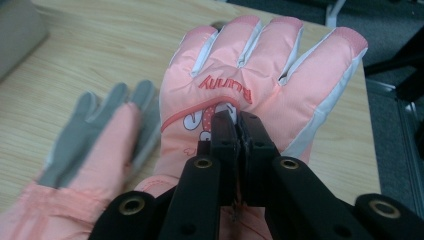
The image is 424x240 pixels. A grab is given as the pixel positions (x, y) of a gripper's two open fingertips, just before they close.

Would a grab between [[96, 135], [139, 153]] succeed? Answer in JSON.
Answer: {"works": true}

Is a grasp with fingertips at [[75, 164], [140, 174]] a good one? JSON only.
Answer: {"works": false, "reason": "slips"}

